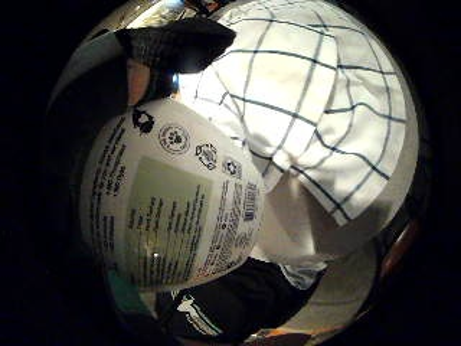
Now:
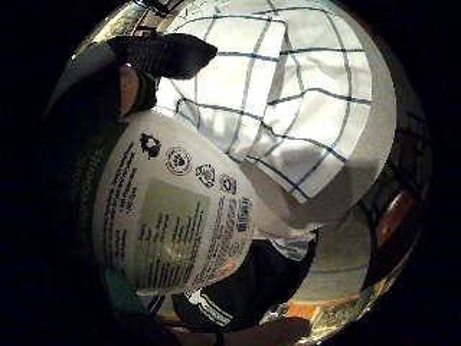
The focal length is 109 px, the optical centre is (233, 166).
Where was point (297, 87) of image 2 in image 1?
[346, 100]
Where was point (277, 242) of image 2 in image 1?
[287, 269]
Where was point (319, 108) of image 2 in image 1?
[366, 124]
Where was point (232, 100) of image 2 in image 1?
[288, 100]
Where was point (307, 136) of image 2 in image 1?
[357, 150]
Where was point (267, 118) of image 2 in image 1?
[321, 126]
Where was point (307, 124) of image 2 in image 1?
[357, 138]
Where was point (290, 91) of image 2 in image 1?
[340, 103]
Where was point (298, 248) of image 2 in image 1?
[306, 277]
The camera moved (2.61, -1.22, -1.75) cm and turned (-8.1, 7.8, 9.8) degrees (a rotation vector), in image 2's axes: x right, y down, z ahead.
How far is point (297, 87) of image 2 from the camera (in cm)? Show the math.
In image 1: (346, 100)
Lens distortion: too large to triangulate
Depth by eye: about 7.8 cm
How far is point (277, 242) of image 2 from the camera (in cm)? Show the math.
In image 1: (287, 269)
Lens distortion: too large to triangulate
Depth by eye: about 29.7 cm
